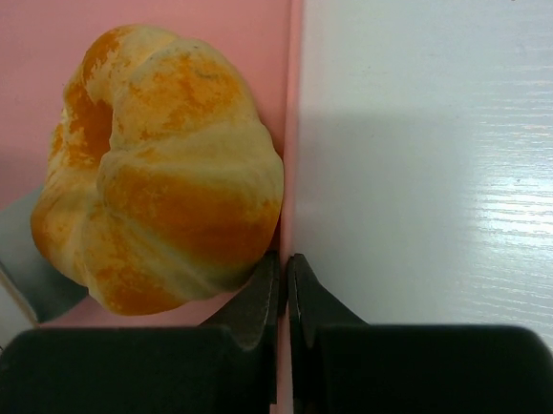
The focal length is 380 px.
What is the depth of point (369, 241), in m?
0.143
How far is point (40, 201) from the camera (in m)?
0.127
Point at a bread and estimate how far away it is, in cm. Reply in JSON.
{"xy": [156, 213], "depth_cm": 10.0}
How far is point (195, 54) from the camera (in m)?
0.115
